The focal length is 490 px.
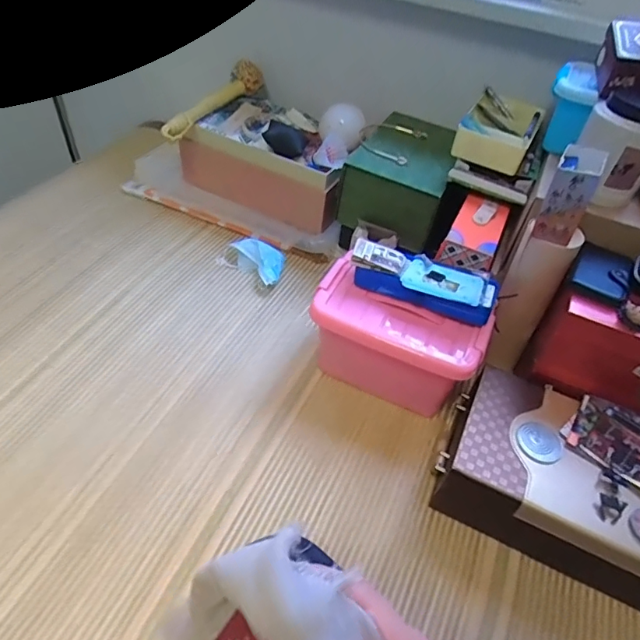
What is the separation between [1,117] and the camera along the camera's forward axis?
1425mm

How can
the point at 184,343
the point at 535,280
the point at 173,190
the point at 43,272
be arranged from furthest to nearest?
1. the point at 173,190
2. the point at 43,272
3. the point at 184,343
4. the point at 535,280

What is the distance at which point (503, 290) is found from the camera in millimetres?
765

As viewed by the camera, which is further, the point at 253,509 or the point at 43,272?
the point at 43,272

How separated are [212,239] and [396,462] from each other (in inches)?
23.71

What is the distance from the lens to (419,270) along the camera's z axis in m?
0.76

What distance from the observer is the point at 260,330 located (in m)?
0.86

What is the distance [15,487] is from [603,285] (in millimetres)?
826

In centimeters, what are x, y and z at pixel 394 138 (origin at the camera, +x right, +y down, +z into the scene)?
(15.0, -36.6, 99.6)

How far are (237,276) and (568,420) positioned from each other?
2.027 ft

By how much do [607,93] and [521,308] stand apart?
1.077 feet

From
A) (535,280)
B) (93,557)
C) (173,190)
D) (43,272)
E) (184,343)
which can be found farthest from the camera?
(173,190)

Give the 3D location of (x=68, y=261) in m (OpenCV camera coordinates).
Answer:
(-0.495, -0.114, 0.970)

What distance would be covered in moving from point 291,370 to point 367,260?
0.21 metres

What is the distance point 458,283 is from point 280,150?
464 millimetres

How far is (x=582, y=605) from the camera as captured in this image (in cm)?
62.2

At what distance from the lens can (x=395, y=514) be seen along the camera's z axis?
2.210 feet

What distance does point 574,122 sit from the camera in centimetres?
75.0

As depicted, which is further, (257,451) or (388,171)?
(388,171)

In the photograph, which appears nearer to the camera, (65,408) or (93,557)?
(93,557)

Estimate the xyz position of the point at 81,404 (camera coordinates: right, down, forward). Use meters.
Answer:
(-0.352, 0.125, 0.726)

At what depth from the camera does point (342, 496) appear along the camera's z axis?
687 millimetres

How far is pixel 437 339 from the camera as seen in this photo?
2.462ft
